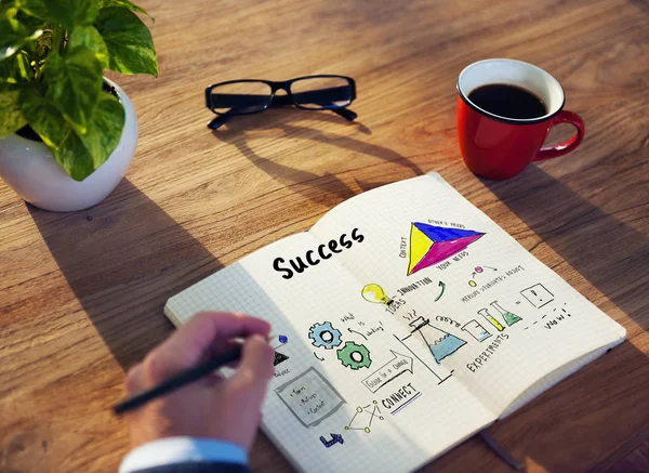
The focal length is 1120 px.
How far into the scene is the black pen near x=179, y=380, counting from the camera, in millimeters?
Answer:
About 693 mm from the camera.
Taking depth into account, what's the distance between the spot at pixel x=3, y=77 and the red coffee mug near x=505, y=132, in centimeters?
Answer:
40.2 cm
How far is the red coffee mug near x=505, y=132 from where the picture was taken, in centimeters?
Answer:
Its depth is about 92.8 cm.
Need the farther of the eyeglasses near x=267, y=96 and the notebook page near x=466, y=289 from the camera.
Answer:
The eyeglasses lies farther out.
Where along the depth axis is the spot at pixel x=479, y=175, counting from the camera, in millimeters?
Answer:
The depth is 977 mm.
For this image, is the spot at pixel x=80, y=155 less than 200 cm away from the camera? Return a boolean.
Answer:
true
